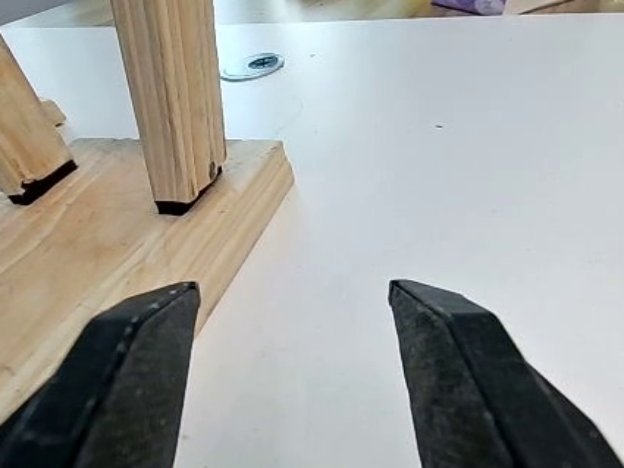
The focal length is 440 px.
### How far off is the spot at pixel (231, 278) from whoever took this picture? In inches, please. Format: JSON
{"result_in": 7.6}

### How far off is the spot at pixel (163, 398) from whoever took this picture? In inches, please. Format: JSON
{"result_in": 3.0}

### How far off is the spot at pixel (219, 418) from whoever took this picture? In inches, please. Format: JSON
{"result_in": 5.5}

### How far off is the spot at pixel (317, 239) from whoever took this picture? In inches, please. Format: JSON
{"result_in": 8.2}

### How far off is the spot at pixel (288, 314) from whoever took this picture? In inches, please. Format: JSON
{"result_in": 6.8}

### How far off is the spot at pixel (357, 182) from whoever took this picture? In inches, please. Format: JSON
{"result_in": 9.5}

